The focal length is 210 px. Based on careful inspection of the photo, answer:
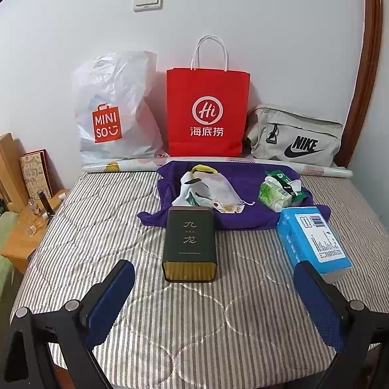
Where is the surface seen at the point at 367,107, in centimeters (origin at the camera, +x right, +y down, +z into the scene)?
(67.0, -36.2, 54.0)

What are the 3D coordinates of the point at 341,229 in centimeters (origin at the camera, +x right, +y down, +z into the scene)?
(35.8, 8.2, 40.2)

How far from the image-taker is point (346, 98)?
588 millimetres

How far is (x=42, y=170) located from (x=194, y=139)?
0.660m

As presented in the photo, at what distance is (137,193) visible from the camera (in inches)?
19.65

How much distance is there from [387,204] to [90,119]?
3.301 ft

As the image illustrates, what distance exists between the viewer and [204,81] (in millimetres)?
490

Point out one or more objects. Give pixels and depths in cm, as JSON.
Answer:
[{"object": "purple cloth", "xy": [244, 173], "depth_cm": 54.7}, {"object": "soft pouches", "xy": [207, 190], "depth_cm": 44.4}, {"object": "mattress", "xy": [111, 227], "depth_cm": 40.8}]

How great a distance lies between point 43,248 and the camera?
348 millimetres

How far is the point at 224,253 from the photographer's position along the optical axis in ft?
1.184

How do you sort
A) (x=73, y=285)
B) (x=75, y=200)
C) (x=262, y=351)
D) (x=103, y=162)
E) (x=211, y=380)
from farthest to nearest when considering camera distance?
(x=103, y=162)
(x=75, y=200)
(x=73, y=285)
(x=262, y=351)
(x=211, y=380)

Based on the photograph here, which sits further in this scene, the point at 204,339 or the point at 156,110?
the point at 156,110

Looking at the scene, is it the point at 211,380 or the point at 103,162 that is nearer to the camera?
the point at 211,380

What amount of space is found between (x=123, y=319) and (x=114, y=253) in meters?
0.133

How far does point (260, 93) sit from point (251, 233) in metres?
0.488

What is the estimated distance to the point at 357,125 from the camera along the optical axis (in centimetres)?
60.7

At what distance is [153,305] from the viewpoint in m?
0.280

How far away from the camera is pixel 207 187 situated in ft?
1.447
